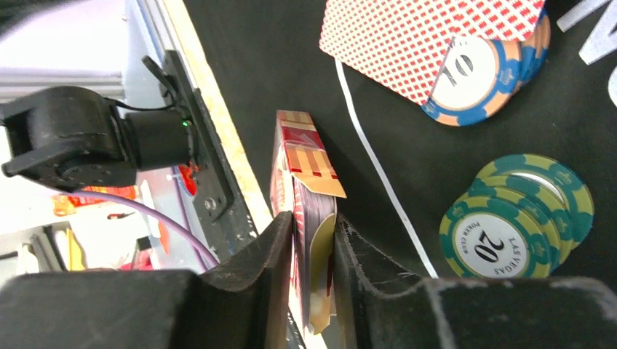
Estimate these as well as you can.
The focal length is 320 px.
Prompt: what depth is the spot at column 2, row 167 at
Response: ~24.7 cm.

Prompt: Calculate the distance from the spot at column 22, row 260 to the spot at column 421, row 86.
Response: ~269.4 cm.

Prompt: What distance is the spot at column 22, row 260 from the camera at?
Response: ~196.9 cm.

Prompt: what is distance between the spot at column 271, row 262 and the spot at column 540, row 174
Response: ~9.7 cm.

